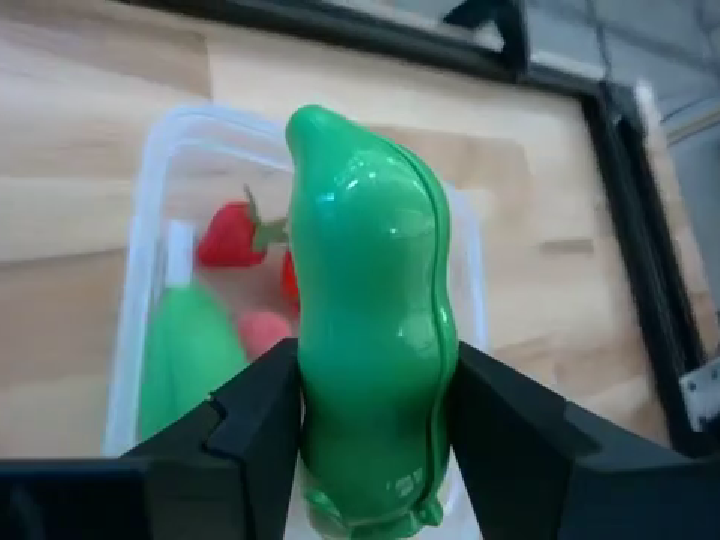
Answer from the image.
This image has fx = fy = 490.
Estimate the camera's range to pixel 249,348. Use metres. 0.232 m
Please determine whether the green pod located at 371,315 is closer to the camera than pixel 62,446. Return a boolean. True
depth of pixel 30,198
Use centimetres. 21.3 cm
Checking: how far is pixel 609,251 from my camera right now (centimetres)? 55.7 cm
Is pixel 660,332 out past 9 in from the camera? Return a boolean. True
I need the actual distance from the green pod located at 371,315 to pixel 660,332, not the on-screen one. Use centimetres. 56.0 cm
